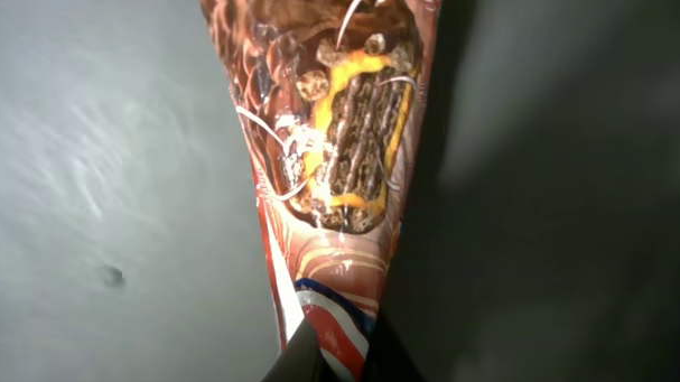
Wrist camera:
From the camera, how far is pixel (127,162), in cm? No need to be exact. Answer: About 10 cm.
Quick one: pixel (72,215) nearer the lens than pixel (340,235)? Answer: No.
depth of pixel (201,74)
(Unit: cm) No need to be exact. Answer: About 9 cm.
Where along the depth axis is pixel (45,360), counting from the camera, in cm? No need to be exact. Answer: About 12 cm.
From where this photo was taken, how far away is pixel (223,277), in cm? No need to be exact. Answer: About 11 cm.
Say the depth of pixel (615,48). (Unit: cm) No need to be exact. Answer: About 9 cm.
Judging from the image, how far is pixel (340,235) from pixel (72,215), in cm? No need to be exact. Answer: About 8 cm.
